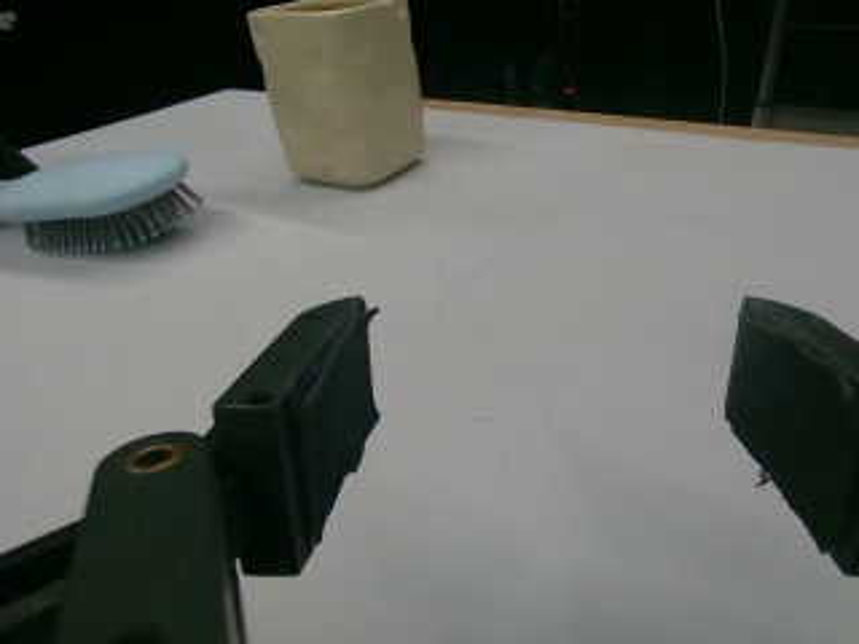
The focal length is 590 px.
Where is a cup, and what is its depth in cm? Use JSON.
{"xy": [331, 44], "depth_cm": 33.4}
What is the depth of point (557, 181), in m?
0.381
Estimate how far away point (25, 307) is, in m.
0.288
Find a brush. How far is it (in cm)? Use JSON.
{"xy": [95, 205], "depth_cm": 30.8}
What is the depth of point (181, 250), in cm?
32.9
